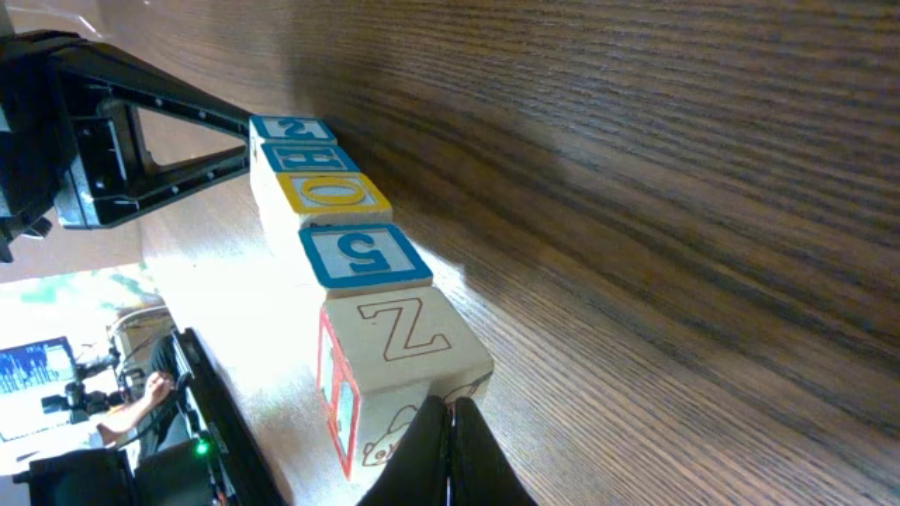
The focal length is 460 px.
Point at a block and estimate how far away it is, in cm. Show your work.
Position in the image: (404, 353)
Endpoints: (325, 410), (455, 310)
Apparent size = sqrt((455 - 325)**2 + (410 - 310)**2) = 164 px
Real size ~ 3.7 cm
Distance from the camera = focal length * real size / apparent size = 460 * 3.7 / 164 = 10.4 cm
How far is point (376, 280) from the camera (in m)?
0.114
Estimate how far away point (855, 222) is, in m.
0.073
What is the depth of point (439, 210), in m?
0.152
